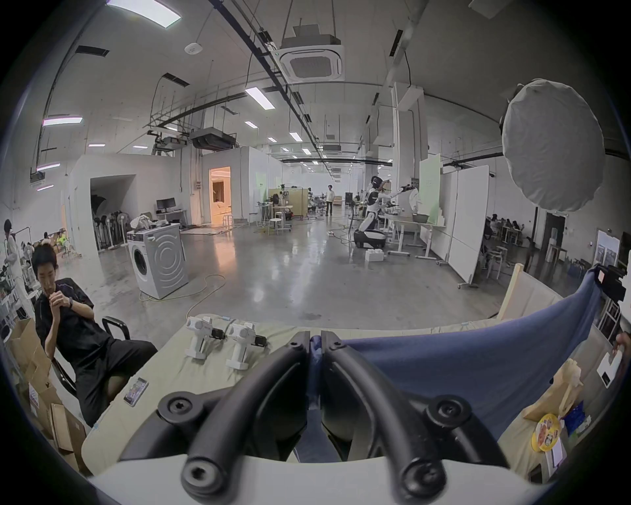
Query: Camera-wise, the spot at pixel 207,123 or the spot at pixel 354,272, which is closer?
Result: the spot at pixel 354,272
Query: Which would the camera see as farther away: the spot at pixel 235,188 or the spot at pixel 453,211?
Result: the spot at pixel 235,188
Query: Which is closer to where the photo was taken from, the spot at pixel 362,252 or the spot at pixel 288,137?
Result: the spot at pixel 362,252
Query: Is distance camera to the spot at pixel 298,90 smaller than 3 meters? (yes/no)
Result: no
